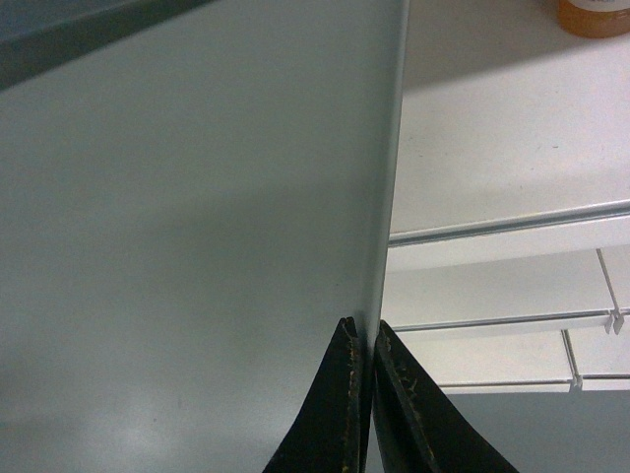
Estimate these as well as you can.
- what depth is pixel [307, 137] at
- about 13.3 cm
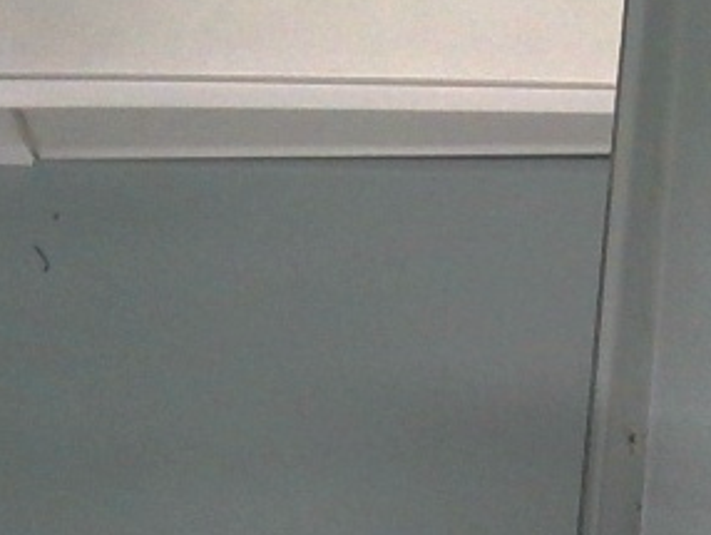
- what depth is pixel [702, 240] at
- about 10.9 cm
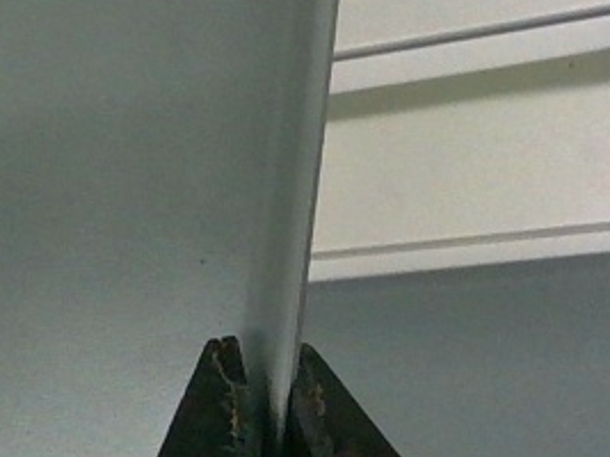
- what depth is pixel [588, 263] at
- about 93.8 cm
